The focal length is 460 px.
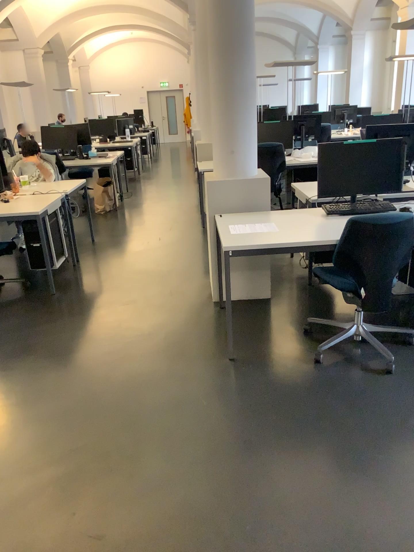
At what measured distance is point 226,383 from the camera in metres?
2.58

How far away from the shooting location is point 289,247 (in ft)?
8.40

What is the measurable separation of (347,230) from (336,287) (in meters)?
0.37

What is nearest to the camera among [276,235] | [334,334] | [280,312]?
[276,235]

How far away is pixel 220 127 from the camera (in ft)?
11.0

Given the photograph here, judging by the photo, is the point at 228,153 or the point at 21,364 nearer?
the point at 21,364

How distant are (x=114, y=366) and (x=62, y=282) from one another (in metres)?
1.67

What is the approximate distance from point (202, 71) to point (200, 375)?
208 centimetres

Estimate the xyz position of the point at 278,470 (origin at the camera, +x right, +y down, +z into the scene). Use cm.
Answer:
(30, 85, 195)

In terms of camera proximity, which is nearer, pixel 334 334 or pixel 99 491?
pixel 99 491

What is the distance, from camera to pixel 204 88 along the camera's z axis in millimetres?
3285

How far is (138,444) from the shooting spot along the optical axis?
2.15 metres

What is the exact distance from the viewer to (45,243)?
158 inches

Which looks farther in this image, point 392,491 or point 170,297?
point 170,297

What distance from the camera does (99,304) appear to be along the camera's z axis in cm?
373

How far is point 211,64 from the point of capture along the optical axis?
126 inches

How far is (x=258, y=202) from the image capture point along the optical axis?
3438 millimetres

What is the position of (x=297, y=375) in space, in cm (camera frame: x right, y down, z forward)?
(52, 60, 262)

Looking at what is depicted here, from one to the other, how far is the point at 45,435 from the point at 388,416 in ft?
5.47

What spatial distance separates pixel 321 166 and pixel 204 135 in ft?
2.92

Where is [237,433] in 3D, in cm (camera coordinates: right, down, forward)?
(15, 77, 217)

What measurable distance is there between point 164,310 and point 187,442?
4.95ft

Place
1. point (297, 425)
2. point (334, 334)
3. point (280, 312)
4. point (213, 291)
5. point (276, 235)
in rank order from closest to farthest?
point (297, 425), point (276, 235), point (334, 334), point (280, 312), point (213, 291)
